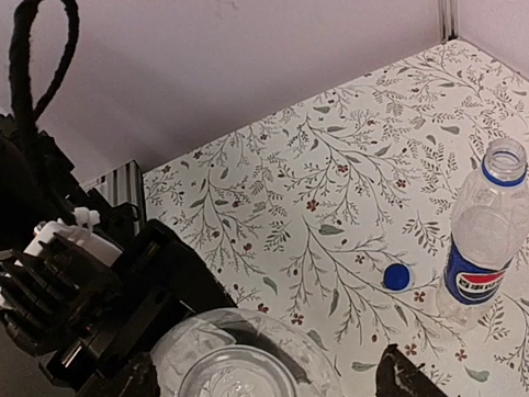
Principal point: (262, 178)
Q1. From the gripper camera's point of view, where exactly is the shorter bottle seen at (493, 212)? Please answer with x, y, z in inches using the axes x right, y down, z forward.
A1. 5.9, 0.9, 8.2

